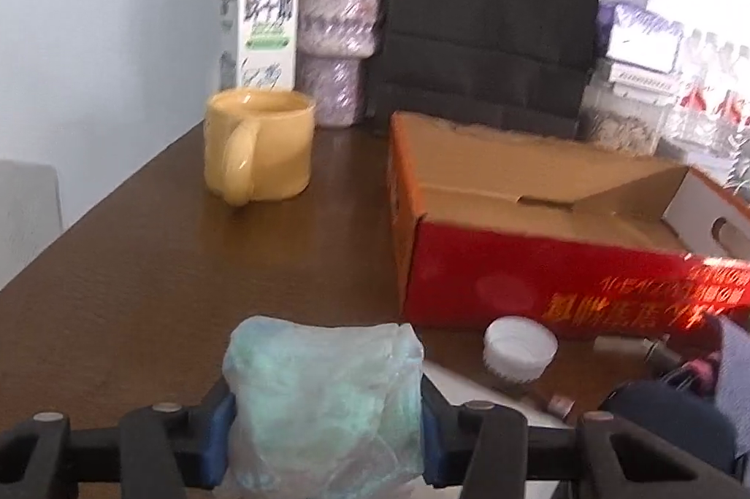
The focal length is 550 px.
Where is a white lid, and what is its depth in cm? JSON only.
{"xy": [521, 350], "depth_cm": 28.3}
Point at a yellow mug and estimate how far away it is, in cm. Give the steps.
Location: (260, 157)
Endpoints: (202, 146), (312, 146)
Span in the image = 312 - 202 = 110 px
Real span ≈ 9.4 cm
Distance = focal length * real span / span in the image = 550 * 9.4 / 110 = 47.0 cm
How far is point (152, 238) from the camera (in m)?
0.39
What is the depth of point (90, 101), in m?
0.83
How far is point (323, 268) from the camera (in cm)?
37.4
